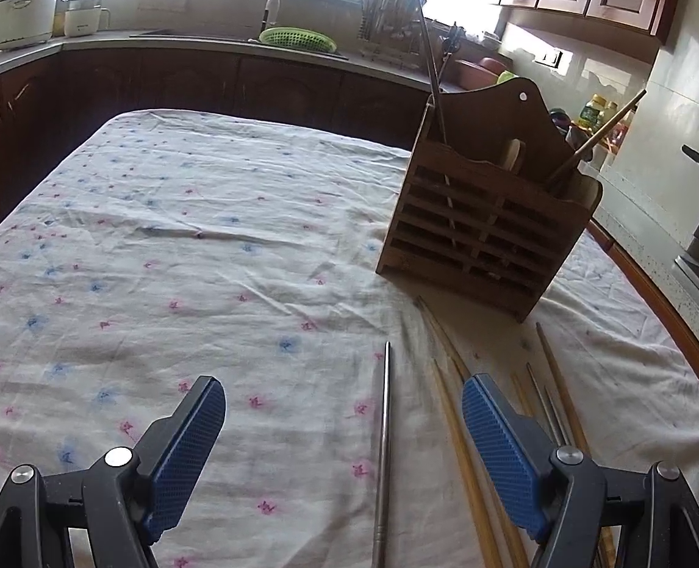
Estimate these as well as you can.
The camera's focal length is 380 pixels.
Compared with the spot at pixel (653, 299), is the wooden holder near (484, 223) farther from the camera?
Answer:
No.
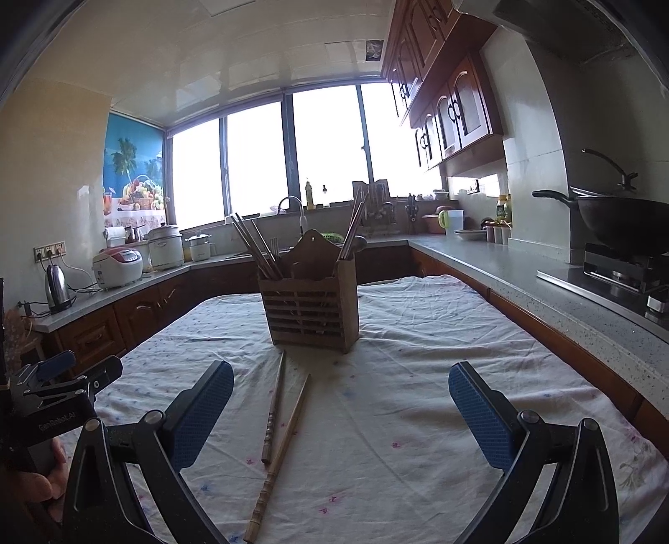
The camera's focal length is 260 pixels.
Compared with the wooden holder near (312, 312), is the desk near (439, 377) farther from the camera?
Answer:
No.
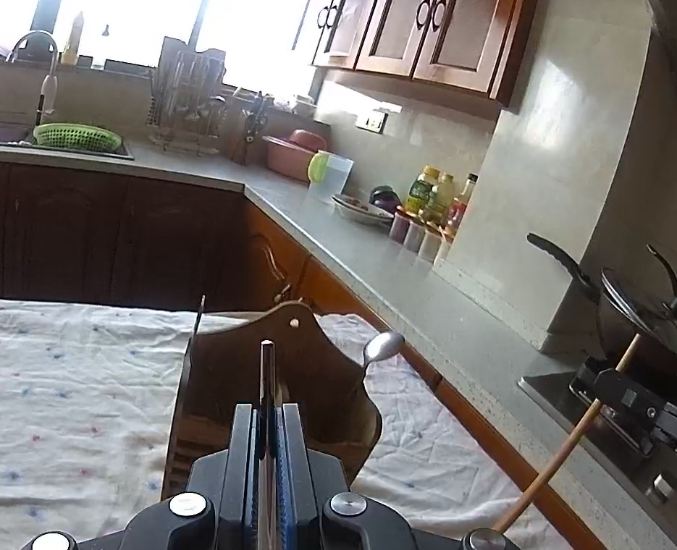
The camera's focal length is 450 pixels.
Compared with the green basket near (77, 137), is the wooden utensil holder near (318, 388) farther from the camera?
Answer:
No.
